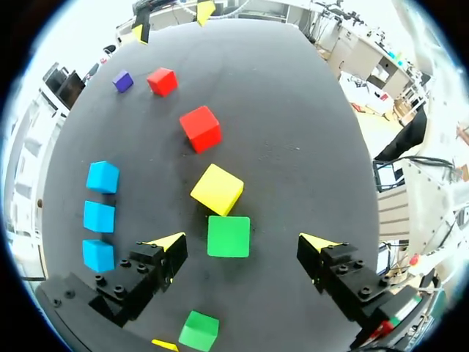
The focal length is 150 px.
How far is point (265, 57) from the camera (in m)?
0.216
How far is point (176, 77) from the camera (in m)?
0.194
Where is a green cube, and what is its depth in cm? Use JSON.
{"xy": [229, 231], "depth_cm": 10.6}
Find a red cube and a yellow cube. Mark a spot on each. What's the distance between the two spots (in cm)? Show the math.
Red cube: at (201, 125), depth ≈ 13.0 cm
Yellow cube: at (217, 190), depth ≈ 11.4 cm
Offset across the image ≈ 6.0 cm
Depth offset = 13.0 - 11.4 = 1.6 cm
Straight-line distance = sqrt(offset across the image^2 + depth offset^2) = sqrt(6.0^2 + 1.6^2) = 6.2 cm
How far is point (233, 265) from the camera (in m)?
0.125
